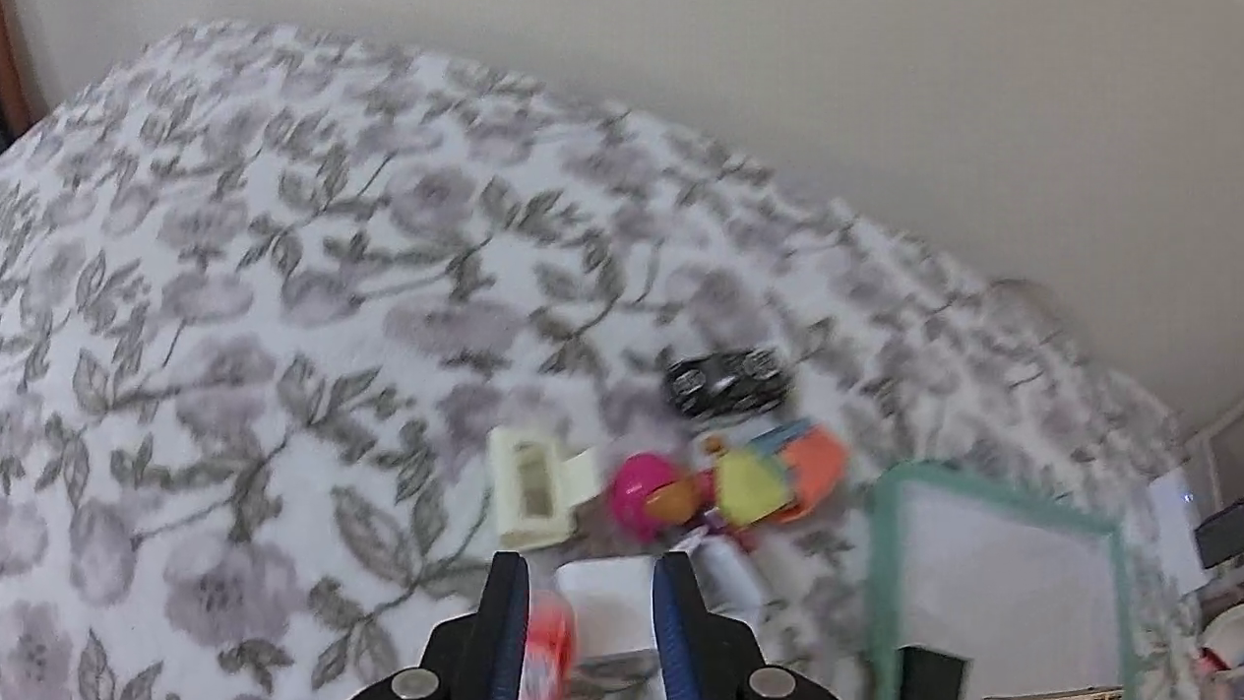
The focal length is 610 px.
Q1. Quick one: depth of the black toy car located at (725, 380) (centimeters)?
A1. Depth: 32 centimeters.

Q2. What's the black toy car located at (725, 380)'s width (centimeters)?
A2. Looks like 4 centimeters.

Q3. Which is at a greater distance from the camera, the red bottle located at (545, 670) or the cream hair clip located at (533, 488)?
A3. The cream hair clip is the farther one.

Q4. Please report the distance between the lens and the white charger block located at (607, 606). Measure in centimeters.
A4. Estimated at 24 centimeters.

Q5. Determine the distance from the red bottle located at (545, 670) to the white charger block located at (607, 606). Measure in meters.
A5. Around 0.04 meters, point to point.

